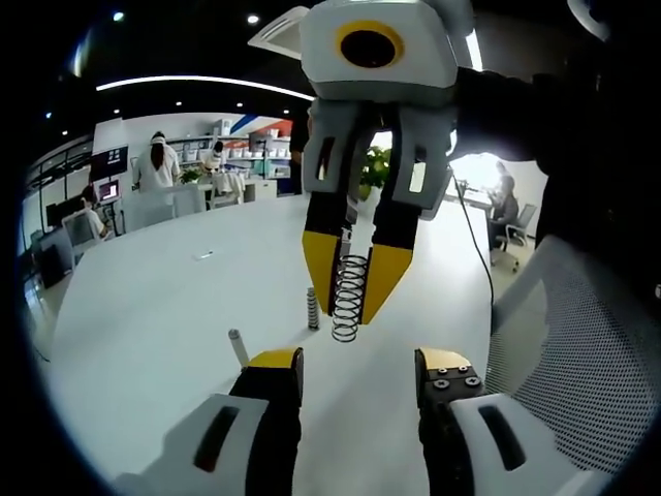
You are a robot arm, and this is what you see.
From the lens, the point at x=343, y=131 is about 106mm away.
Depth-wise, of the point at x=403, y=339 and the point at x=268, y=98, the nearer is the point at x=403, y=339.
The distance between the lens and the point at x=441, y=316 is 306mm.
